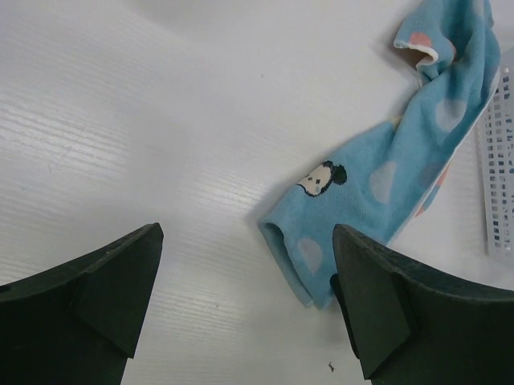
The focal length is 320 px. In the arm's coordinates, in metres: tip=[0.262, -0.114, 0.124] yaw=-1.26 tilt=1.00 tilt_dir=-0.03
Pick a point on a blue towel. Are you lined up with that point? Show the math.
Blue towel: pixel (382, 178)
Where the gripper would land, going straight down: (184, 220)
Error right in the picture ≈ 0.217 m
Error up in the picture ≈ 0.042 m
Picture right, in the arm's axes = (cos(yaw), sin(yaw)) = (cos(-1.26), sin(-1.26)) = (0.306, -0.952)
Picture up, in the arm's axes = (-sin(yaw), cos(yaw)) = (0.952, 0.306)
Move = error right × picture right + error up × picture up = 0.217 × (0.306, -0.952) + 0.042 × (0.952, 0.306) = (0.106, -0.194) m
New position = tip + move = (0.262, -0.114) + (0.106, -0.194) = (0.368, -0.308) m
Distance to move = √(0.106² + (-0.194)²) = 0.221 m
Lined up (within 0.02 m)? 0.221 ≥ 0.02, so no
